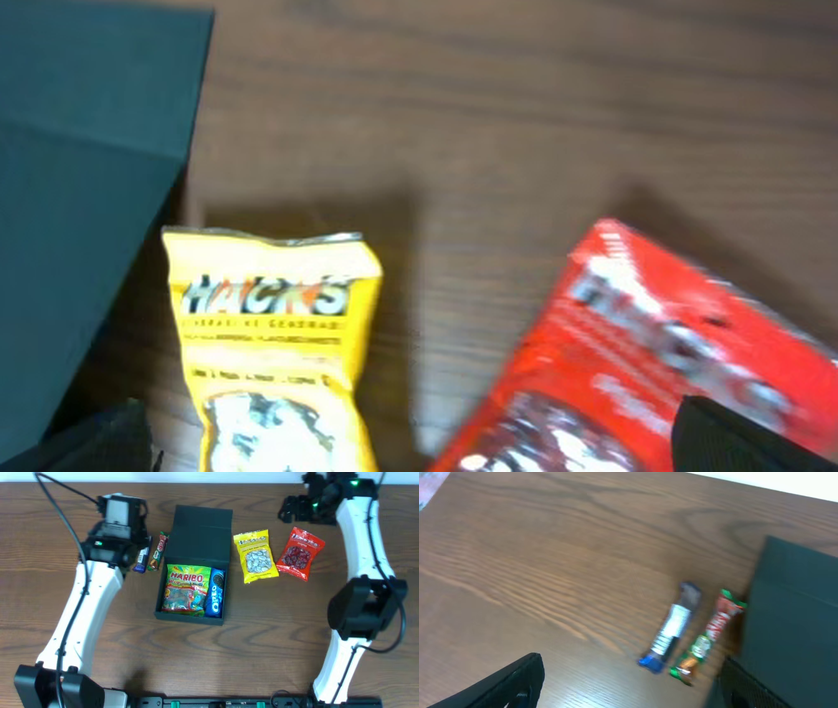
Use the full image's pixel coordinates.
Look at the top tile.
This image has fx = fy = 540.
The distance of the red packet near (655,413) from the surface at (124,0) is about 33.1 cm.
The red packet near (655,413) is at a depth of 20.3 cm.
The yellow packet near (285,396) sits 23.2 cm from the camera.
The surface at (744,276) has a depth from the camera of 22.4 cm.
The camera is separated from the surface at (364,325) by 22.8 cm.
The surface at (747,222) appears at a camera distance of 22.4 cm.
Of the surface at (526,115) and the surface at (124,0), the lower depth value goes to the surface at (526,115).
